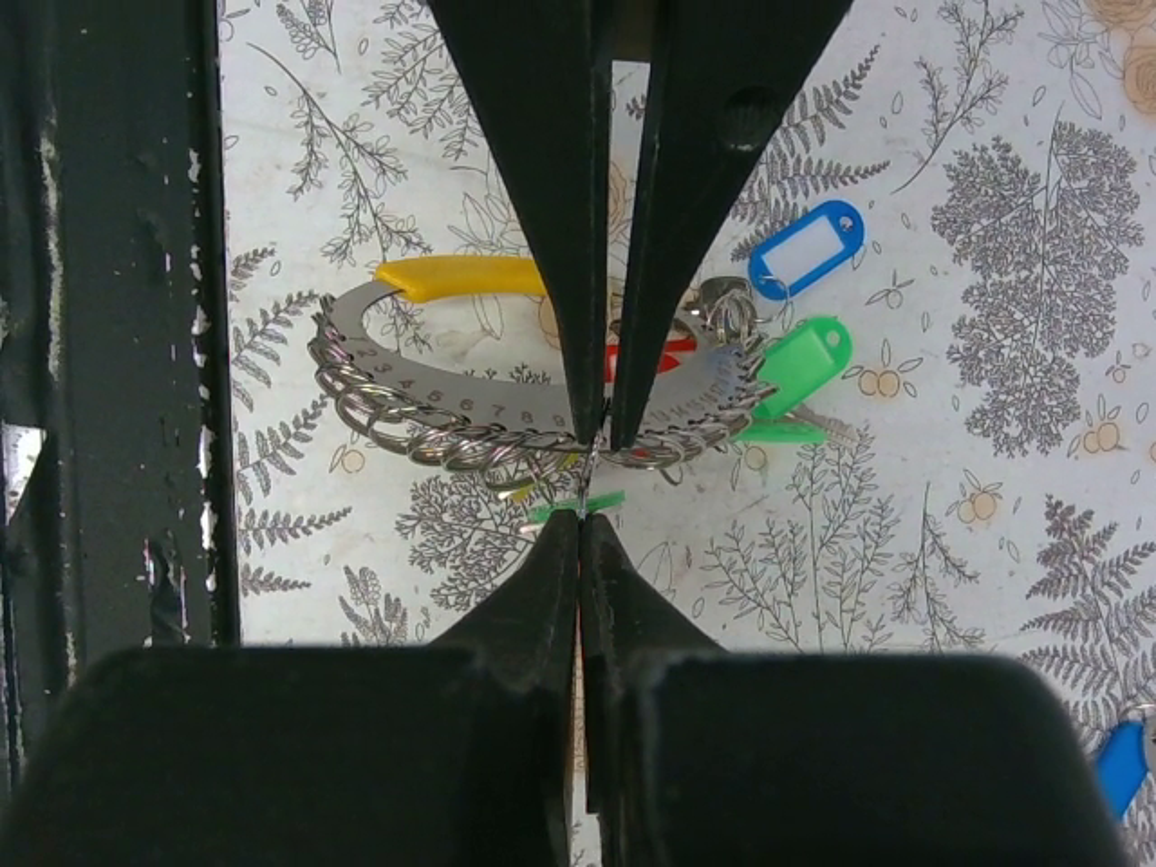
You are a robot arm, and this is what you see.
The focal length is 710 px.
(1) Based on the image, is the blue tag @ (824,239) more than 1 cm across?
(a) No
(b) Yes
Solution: b
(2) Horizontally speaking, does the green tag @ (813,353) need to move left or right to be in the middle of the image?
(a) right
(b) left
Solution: b
